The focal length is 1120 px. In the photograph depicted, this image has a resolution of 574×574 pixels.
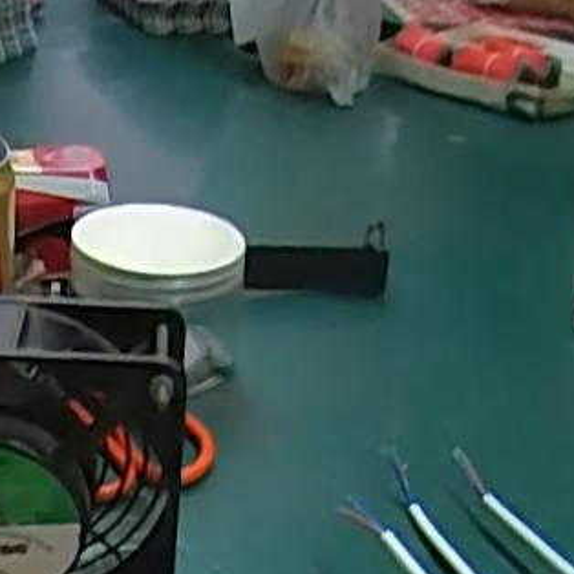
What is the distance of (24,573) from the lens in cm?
33.8

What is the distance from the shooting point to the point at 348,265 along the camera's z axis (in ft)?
2.181

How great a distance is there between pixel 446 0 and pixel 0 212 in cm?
119.9

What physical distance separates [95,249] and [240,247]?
0.069 metres

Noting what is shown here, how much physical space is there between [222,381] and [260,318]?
91 millimetres

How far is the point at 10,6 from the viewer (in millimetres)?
1006

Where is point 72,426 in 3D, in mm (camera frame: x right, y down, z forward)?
(-65, 42, 330)

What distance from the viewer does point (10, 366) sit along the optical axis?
12.29 inches

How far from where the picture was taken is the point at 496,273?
730mm

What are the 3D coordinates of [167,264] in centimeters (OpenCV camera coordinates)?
(-5.4, -1.0, 50.7)

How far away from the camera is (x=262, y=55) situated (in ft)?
3.553

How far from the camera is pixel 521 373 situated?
65.9 cm

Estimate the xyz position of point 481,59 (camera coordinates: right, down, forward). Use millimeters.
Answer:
(176, -206, 1050)

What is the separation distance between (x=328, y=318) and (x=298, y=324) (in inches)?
0.69

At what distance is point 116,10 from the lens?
1.245m

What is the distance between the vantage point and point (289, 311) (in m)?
0.648

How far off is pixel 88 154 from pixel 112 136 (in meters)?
0.402

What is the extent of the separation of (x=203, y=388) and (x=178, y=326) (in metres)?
0.202

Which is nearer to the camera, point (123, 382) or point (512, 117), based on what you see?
point (123, 382)
